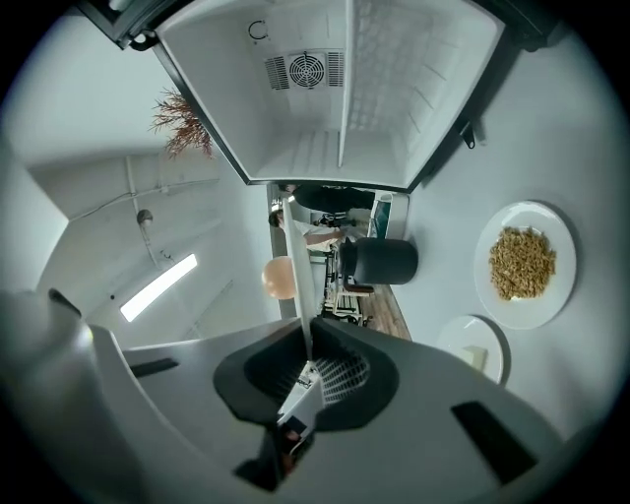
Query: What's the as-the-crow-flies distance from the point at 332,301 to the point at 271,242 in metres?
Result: 2.06
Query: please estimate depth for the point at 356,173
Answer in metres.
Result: 0.34
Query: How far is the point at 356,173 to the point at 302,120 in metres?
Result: 0.25
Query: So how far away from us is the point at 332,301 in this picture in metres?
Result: 3.57
